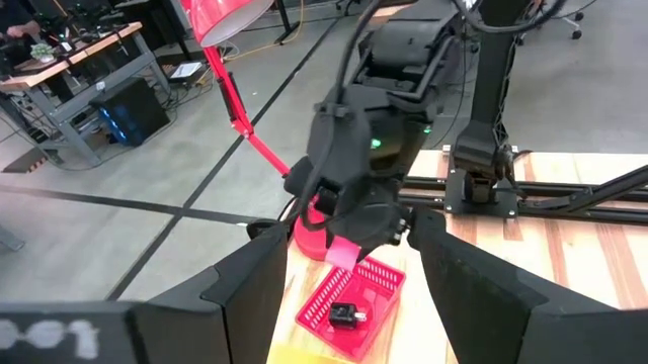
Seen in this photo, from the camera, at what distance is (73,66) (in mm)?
2845

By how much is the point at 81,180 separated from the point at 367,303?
335.1 centimetres

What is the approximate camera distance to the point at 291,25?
478.2 cm

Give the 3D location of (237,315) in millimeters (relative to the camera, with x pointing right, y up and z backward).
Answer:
(-18, -26, -65)

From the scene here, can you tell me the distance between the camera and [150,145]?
3.152 meters

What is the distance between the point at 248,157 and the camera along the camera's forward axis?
259.9 cm

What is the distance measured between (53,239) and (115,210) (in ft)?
1.549

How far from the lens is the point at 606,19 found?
273.9 centimetres

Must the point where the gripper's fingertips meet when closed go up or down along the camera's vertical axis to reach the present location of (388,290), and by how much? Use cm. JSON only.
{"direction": "down", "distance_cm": 15.3}

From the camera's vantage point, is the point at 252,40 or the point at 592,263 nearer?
the point at 592,263

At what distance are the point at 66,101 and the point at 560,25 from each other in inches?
174.04

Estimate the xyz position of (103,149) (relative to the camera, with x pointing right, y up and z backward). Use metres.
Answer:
(-2.283, 0.375, -3.338)

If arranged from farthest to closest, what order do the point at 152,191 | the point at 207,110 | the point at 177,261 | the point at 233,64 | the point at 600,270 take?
the point at 233,64 > the point at 207,110 > the point at 152,191 > the point at 177,261 > the point at 600,270

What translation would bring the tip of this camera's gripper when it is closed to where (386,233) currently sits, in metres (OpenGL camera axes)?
(0.045, -0.025, -0.193)

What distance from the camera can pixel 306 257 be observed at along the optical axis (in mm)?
647

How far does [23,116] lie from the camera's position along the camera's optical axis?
2.986m

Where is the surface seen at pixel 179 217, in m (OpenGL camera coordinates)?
(-1.001, -0.221, -2.236)

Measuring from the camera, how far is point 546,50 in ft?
8.568

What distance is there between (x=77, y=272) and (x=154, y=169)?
1.005 metres

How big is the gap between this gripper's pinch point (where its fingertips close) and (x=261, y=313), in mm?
41

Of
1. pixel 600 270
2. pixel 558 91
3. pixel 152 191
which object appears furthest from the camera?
pixel 152 191

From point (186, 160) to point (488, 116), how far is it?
270.4 centimetres

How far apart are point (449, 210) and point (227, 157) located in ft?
7.583

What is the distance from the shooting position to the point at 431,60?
267 millimetres

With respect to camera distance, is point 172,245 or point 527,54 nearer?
point 172,245

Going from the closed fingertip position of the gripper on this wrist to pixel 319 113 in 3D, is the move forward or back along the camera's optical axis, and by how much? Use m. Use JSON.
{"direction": "forward", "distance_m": 0.154}
